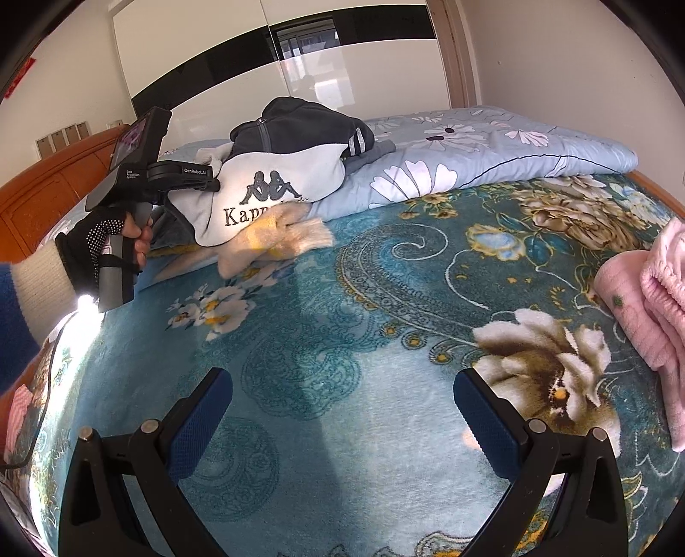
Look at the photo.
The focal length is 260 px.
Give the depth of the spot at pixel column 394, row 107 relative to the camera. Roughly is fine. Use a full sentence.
The spot at pixel column 394, row 107 is at a depth of 1.37 m.
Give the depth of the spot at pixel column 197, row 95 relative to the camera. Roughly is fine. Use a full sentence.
In this image, the depth of the spot at pixel column 197, row 95 is roughly 1.13 m.
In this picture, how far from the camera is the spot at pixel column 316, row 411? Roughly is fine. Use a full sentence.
From the viewpoint of this photo, the spot at pixel column 316, row 411 is 0.19 m away.
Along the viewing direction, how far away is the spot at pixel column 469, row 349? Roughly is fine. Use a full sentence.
The camera depth at the spot at pixel column 469, row 349 is 0.19 m.
